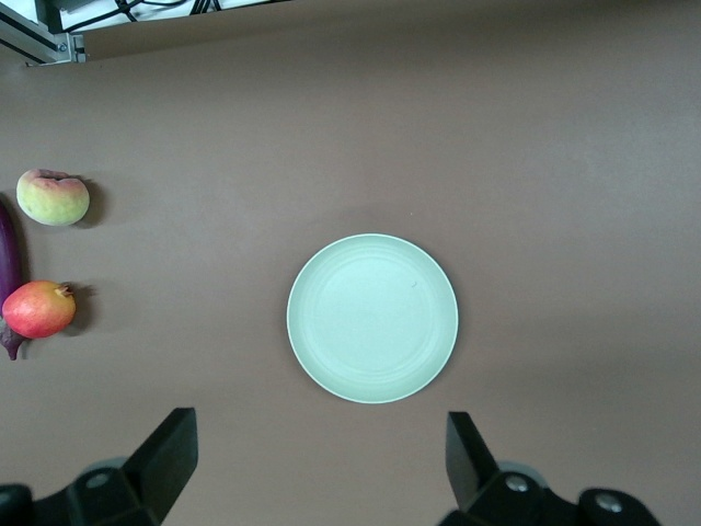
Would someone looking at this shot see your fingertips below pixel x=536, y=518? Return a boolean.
false
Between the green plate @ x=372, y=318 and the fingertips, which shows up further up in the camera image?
the green plate @ x=372, y=318
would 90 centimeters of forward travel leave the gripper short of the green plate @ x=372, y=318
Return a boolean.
false
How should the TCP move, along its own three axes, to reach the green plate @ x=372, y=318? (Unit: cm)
right: 4 centimeters; down: 6 centimeters; forward: 41 centimeters
